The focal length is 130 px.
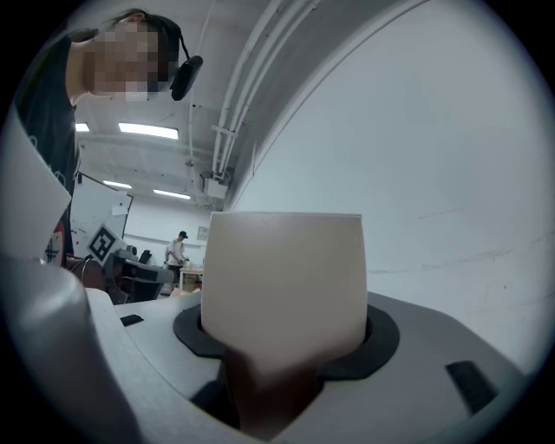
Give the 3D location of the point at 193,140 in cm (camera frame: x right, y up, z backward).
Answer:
(-186.5, 172.7, -223.1)

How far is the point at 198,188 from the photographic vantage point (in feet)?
12.183

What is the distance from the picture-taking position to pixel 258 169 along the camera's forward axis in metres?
1.412

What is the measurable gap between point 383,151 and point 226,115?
182.7 cm

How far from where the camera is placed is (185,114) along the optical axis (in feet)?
5.395

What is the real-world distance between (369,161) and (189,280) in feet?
15.692

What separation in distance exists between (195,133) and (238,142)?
0.916 meters

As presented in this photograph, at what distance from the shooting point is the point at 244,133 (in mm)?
2314

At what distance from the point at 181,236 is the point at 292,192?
3.347 metres

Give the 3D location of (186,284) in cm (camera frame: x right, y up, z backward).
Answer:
(-276.6, -185.5, -313.9)

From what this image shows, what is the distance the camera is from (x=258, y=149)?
5.516 feet

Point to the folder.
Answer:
(282,285)

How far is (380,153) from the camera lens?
0.312 metres

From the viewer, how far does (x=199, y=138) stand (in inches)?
87.65

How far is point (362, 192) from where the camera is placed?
360 millimetres

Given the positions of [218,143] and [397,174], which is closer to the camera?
[397,174]

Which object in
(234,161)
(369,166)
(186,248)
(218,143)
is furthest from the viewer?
(186,248)

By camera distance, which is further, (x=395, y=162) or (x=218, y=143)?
(x=218, y=143)
